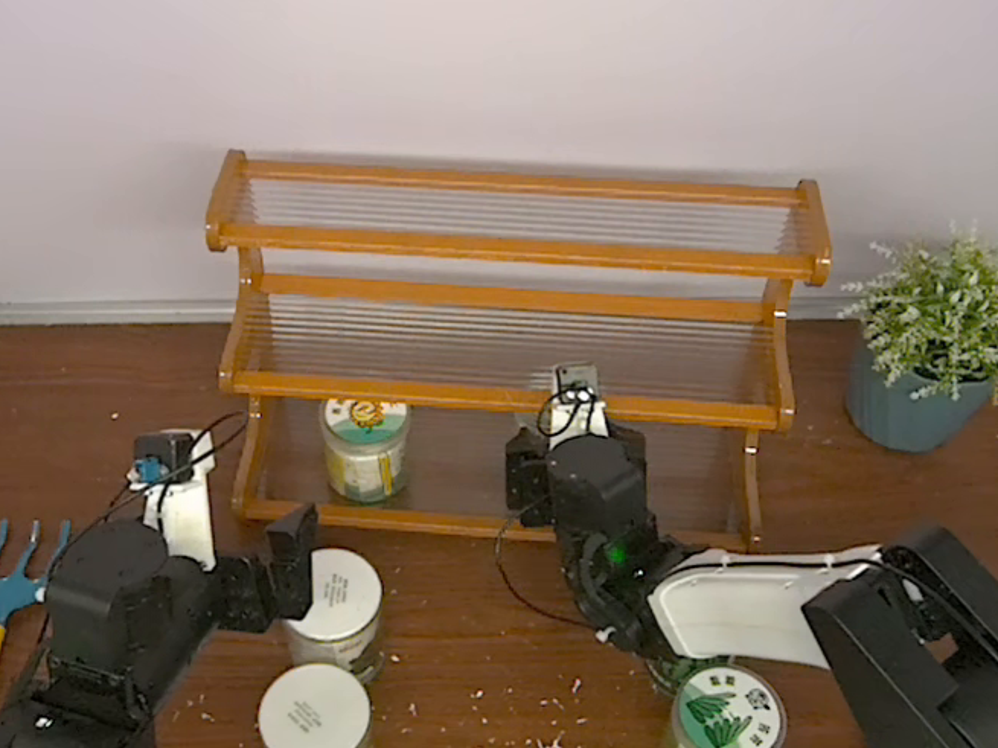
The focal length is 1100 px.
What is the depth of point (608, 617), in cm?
77.5
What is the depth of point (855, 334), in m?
1.068
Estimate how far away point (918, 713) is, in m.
0.533
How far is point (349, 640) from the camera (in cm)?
88.5
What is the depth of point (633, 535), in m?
0.793
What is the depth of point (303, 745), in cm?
81.9
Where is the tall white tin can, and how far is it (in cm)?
(314, 719), 82.6 cm
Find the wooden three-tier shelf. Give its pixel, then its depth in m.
(456, 303), 1.022 m
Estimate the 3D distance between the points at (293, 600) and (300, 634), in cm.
14.6
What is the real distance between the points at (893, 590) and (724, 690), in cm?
28.2
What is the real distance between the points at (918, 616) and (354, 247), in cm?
49.0
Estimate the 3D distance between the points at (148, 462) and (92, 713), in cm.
15.5
